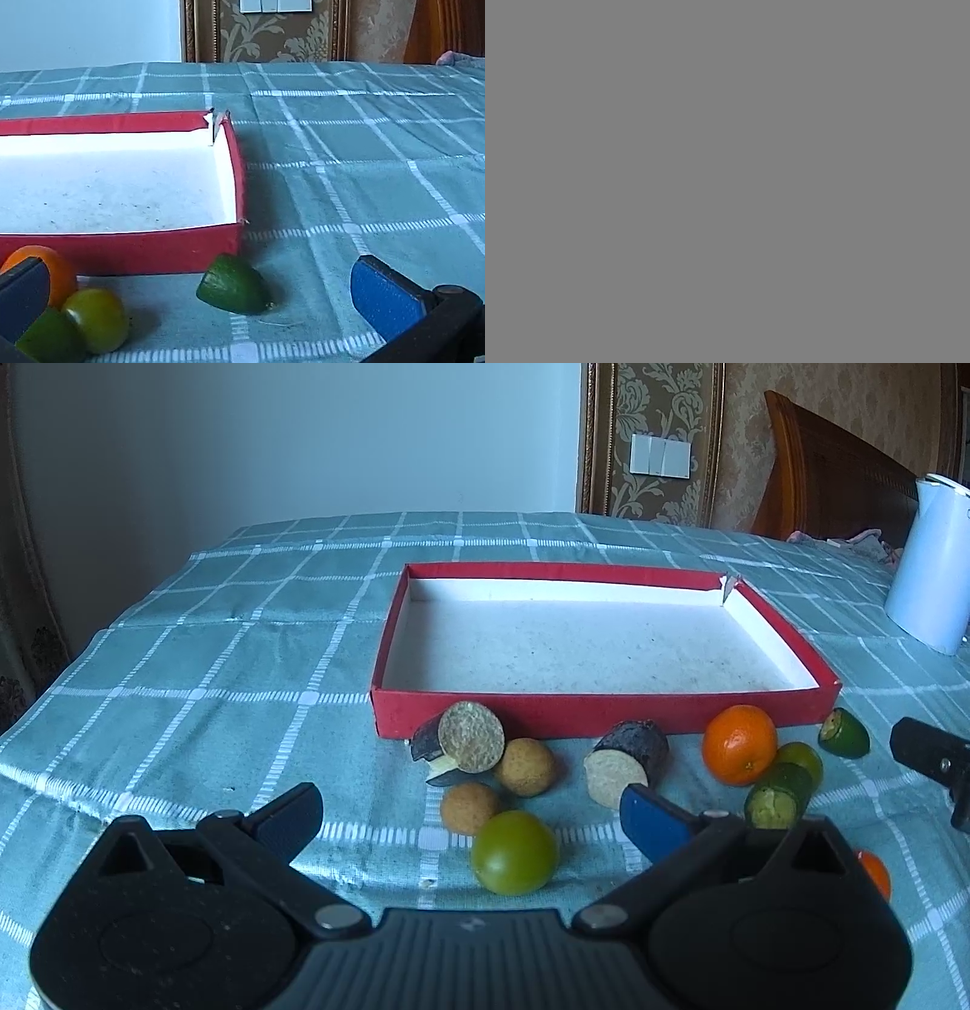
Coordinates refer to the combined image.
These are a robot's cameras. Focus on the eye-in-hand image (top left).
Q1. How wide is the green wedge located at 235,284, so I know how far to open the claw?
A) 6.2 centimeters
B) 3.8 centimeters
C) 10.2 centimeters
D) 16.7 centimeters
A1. B) 3.8 centimeters

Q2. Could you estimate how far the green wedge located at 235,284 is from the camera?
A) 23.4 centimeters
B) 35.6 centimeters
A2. A) 23.4 centimeters

